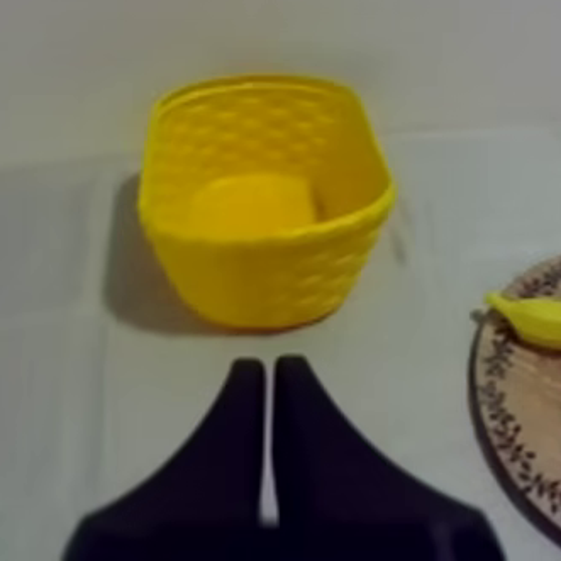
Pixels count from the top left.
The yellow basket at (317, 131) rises 11.4 centimeters from the table.
